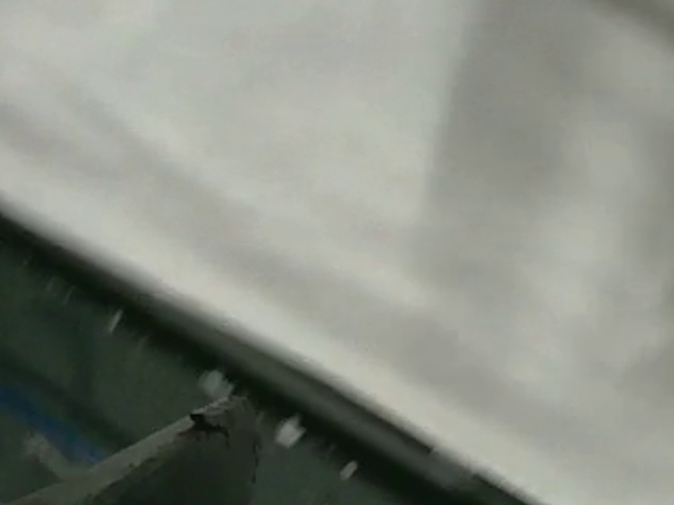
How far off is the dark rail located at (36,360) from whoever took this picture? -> I'd estimate 0.317m.
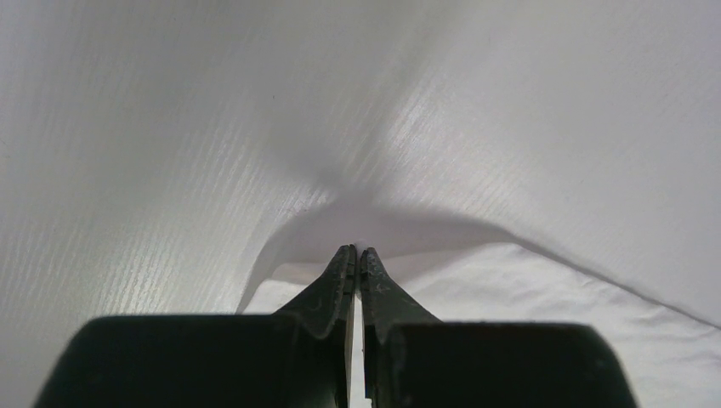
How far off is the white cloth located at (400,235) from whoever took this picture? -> I'd estimate 0.182m.
